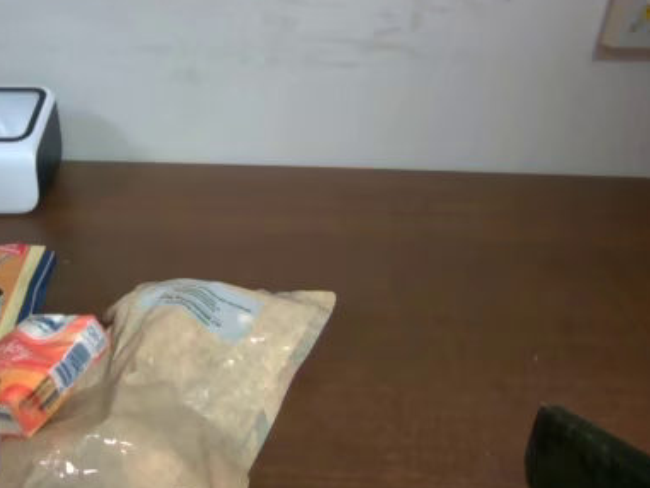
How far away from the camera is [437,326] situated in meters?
0.401

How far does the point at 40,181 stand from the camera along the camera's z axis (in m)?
0.489

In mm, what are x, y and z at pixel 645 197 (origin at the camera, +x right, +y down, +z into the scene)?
(335, -50, 622)

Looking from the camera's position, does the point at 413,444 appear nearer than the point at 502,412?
Yes

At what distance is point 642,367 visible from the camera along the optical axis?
38.4cm

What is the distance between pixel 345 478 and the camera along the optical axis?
11.24 inches

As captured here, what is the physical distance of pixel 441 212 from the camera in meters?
0.557

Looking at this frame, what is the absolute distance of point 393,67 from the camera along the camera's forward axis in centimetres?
58.3

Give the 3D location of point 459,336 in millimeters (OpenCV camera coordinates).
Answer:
(91, 63, 393)

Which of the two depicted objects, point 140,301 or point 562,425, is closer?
point 562,425

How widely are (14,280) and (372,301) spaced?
0.251 m

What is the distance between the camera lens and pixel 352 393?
33.6 cm

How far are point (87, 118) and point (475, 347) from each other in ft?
1.508

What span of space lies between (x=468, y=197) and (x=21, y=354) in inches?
17.74

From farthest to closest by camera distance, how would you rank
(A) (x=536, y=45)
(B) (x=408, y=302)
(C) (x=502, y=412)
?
(A) (x=536, y=45)
(B) (x=408, y=302)
(C) (x=502, y=412)

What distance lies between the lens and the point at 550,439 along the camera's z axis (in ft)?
0.308

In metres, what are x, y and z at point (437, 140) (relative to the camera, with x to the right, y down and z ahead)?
(0.123, -0.115, 0.631)

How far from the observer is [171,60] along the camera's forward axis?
55.8 centimetres

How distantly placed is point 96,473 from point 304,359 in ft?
0.448

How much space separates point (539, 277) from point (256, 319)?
9.86 inches

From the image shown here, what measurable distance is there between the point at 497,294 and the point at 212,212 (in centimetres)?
25.9

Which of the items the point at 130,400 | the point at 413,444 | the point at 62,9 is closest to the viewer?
the point at 130,400

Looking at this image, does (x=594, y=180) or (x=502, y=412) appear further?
(x=594, y=180)
